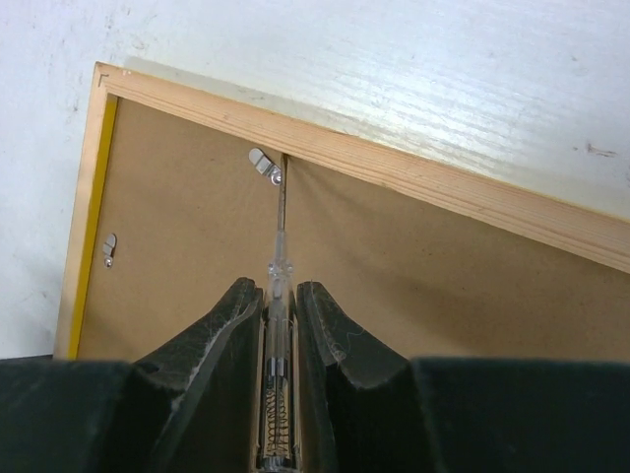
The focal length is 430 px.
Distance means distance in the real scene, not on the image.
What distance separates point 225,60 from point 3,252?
0.854 ft

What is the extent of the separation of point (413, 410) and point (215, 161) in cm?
20.2

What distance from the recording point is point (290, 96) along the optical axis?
0.20 metres

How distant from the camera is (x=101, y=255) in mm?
267

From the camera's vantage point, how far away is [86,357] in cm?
28.5

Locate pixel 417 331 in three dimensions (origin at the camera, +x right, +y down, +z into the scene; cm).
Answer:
(4.3, 4.0, 18.2)

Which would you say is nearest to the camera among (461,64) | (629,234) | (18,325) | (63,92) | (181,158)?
(629,234)

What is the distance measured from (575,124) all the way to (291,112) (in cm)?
11.6

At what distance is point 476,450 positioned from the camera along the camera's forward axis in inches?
1.19

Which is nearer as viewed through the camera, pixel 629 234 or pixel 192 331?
pixel 192 331

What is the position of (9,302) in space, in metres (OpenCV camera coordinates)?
(-0.254, 0.054, 0.335)

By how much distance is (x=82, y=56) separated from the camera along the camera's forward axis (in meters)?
0.27

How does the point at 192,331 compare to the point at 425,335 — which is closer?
the point at 192,331

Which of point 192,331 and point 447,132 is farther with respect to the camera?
point 447,132

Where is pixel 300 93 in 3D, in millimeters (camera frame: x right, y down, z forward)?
(-7, -68, 202)

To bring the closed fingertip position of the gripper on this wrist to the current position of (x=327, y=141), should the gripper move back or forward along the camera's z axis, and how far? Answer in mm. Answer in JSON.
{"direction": "forward", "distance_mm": 36}

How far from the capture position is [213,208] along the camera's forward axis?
0.22 metres

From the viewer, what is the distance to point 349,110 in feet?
0.63

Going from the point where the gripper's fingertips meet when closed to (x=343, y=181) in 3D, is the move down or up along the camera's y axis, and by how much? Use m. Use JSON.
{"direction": "up", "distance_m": 0.042}

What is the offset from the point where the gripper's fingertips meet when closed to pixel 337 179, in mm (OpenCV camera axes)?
(22, -43, 42)

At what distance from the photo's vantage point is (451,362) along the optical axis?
0.113 feet

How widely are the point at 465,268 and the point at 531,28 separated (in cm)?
9.1

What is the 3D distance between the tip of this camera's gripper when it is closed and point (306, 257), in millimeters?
54

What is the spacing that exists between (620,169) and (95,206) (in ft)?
0.87

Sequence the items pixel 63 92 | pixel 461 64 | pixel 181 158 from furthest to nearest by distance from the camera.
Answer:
pixel 63 92
pixel 181 158
pixel 461 64

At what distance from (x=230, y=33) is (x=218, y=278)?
12.7 cm

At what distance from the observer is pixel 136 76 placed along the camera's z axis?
0.763ft
